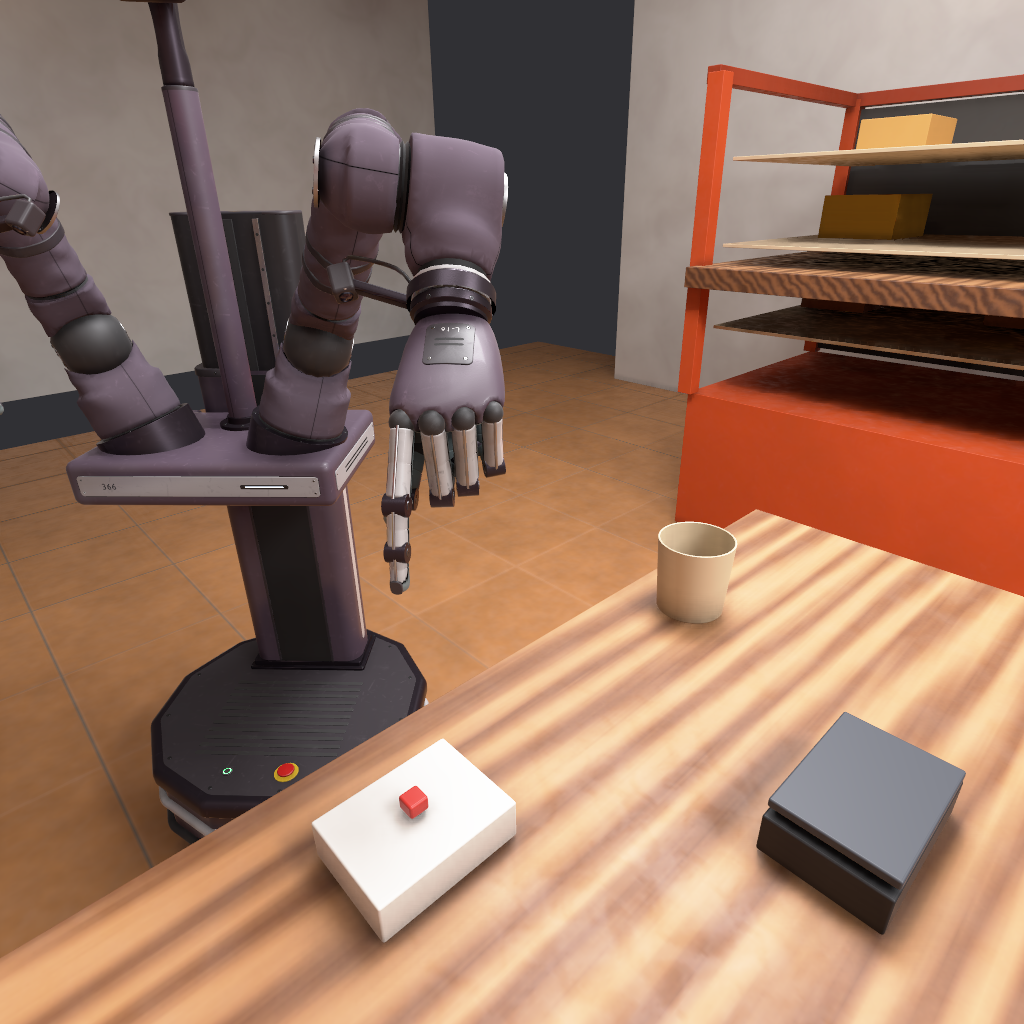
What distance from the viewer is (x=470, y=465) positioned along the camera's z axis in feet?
1.467

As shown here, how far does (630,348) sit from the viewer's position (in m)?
4.978

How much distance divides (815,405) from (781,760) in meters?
2.172

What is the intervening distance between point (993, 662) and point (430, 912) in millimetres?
609

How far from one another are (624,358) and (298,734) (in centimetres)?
421.5

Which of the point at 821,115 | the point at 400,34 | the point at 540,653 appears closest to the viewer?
the point at 540,653

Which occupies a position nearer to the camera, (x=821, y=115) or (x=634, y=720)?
(x=634, y=720)

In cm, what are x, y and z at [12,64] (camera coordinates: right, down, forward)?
(-326.6, -292.6, 428.2)

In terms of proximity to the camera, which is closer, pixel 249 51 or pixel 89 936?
pixel 89 936

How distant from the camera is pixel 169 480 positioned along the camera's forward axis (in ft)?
3.545

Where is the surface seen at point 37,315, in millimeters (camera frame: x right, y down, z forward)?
(-740, -307, 1022)

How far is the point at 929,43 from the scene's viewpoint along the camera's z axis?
3150 mm

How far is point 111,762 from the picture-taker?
167.8 cm

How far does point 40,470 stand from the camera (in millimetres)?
3544

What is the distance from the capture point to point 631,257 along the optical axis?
186.20 inches

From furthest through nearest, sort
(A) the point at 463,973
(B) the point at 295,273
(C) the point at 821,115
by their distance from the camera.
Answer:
(C) the point at 821,115 → (B) the point at 295,273 → (A) the point at 463,973

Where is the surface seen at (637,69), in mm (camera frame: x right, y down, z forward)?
(818, -2883, 4267)

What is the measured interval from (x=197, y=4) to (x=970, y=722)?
6.427 metres

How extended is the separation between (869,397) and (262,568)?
228.0 centimetres

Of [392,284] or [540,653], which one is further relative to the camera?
[392,284]

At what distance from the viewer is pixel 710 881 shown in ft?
1.521

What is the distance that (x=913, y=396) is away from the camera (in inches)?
99.72

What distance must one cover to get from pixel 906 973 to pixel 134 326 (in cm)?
606.7
